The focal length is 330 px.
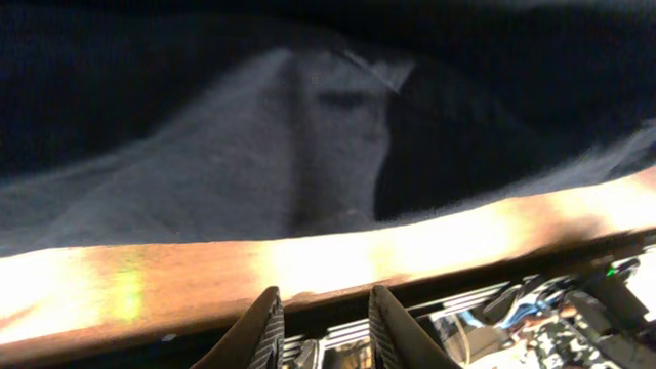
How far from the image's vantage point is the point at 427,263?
0.276 metres

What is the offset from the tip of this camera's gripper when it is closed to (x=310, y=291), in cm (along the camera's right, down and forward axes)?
(-1.3, 4.5, 15.0)

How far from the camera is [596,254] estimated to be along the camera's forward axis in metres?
0.401

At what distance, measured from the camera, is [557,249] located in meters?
0.375

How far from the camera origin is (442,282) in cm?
33.1

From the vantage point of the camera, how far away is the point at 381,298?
0.084 metres

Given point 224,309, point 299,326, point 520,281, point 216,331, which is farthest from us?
point 520,281

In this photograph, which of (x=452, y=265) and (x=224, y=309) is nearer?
(x=224, y=309)

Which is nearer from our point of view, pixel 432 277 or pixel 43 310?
pixel 43 310

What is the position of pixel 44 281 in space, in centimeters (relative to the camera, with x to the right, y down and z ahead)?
(-12.9, 4.3, 14.9)

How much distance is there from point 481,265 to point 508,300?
3.33 inches

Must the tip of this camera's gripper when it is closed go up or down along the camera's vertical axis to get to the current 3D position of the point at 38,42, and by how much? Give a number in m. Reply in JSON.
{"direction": "up", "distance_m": 0.069}

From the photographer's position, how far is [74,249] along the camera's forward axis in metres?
0.138

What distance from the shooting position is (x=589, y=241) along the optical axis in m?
0.393

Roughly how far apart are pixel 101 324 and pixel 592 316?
0.492m

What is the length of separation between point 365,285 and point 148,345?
16.2 cm

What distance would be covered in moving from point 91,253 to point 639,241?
23.32 inches

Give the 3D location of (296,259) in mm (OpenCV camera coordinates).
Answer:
(-19, 45, 202)

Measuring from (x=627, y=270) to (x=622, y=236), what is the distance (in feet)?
0.162

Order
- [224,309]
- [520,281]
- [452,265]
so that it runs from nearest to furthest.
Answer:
[224,309] < [452,265] < [520,281]

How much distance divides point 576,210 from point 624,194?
2.09 inches

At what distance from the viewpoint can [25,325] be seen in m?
0.170

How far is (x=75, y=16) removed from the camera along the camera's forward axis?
0.080 meters

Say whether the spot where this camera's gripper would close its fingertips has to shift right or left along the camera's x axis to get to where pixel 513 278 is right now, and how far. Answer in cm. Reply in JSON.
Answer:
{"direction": "right", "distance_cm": 20.6}

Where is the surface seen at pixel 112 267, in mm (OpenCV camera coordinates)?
(-102, 38, 155)

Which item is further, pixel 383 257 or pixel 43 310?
pixel 383 257

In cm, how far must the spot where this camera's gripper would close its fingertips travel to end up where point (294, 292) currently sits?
15.1
